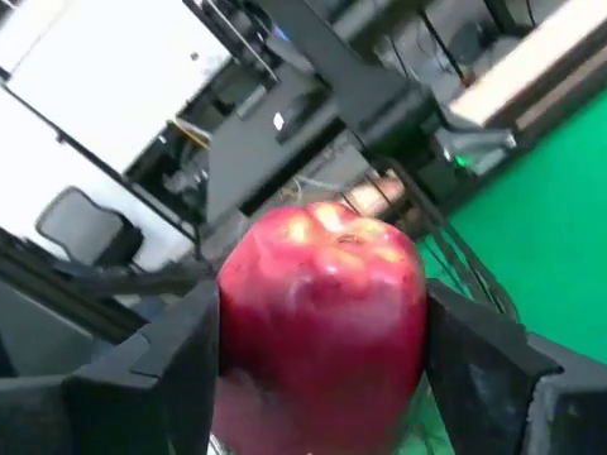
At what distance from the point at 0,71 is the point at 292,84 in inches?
108.56

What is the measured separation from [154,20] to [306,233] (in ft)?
10.175

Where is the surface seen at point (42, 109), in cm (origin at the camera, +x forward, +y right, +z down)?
(277.4, -181.4, -82.1)

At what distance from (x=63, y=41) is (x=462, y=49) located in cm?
252.6

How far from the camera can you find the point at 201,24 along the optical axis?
2.746 m

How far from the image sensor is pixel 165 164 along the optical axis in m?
3.084

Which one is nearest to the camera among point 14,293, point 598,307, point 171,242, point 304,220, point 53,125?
point 304,220

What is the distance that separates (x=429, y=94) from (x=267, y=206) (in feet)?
1.413

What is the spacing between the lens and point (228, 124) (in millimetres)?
1260

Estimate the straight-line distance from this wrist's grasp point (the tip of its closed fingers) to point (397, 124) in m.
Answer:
0.301

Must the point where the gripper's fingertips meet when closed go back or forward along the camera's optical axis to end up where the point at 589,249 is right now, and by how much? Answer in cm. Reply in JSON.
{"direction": "forward", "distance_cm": 21.2}

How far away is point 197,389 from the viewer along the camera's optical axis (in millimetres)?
73

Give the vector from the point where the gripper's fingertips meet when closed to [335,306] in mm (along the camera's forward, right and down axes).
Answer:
(-25, -1, -3)

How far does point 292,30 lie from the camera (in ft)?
1.385

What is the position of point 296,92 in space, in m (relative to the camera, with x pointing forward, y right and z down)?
(0.961, -0.017, -0.315)

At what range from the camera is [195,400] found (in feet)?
0.234

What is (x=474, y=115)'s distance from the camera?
52.3 cm

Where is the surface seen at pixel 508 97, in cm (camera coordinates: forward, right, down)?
(49.5, 24.5, -15.5)

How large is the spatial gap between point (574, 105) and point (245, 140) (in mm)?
718

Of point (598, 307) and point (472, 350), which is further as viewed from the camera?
point (598, 307)

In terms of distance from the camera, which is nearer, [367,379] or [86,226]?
[367,379]

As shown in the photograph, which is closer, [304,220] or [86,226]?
[304,220]

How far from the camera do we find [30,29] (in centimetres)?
270.3

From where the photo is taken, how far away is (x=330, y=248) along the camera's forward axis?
92 mm

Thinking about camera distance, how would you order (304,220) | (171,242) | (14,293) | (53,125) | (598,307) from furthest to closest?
1. (171,242)
2. (53,125)
3. (14,293)
4. (598,307)
5. (304,220)

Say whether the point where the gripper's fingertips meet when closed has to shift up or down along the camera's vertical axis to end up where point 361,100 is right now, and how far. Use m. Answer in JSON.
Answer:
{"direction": "up", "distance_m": 0.137}

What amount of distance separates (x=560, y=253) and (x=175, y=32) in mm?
2946
